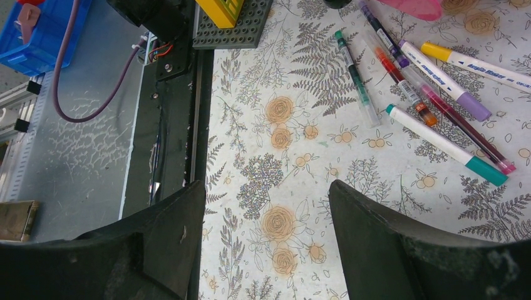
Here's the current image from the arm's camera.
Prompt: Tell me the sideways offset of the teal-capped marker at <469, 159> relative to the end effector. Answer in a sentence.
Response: Measured left/right from the fingertips, the teal-capped marker at <469, 159> sits 185 mm to the right.

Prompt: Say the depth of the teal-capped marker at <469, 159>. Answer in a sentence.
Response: Seen from the camera, the teal-capped marker at <469, 159> lies at a depth of 246 mm.

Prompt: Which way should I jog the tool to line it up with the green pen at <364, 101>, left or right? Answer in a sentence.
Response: To grasp the green pen, the jaws have to slide right.

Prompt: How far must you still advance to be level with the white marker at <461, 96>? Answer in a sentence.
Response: The remaining forward travel before the fingers are even with the white marker at <461, 96> is 131 mm.

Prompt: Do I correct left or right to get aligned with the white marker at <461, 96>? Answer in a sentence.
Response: To bring the tool in line with the white marker at <461, 96>, nudge it right.

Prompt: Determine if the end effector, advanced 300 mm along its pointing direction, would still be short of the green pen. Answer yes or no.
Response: no

